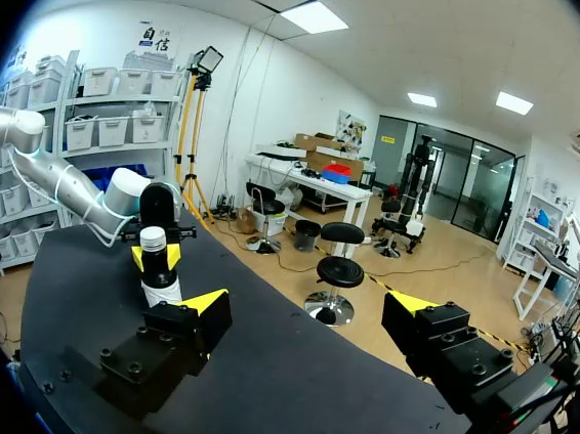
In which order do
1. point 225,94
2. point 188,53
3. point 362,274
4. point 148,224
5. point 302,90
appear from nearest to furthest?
point 148,224
point 362,274
point 188,53
point 225,94
point 302,90

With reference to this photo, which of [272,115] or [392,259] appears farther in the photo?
[272,115]

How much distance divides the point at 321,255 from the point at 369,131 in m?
4.219

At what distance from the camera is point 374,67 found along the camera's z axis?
270.6 centimetres

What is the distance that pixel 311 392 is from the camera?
9.97 inches

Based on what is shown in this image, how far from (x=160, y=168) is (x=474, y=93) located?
4.465 meters

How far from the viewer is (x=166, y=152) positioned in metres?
1.953

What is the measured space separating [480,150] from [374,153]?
10.201 feet

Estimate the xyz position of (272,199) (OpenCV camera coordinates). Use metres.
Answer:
(-0.153, -0.152, 1.825)

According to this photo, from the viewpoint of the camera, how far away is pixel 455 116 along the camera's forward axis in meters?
3.375

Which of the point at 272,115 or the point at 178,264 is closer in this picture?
the point at 178,264

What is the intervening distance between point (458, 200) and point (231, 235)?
503.6 cm

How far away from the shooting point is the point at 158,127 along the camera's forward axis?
4.807ft

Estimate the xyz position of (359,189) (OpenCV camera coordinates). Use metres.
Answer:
(0.665, -0.266, 2.001)

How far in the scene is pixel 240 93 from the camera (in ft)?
7.822

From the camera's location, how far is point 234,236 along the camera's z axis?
230.5cm

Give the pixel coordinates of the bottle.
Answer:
(160, 269)

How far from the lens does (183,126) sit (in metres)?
1.602
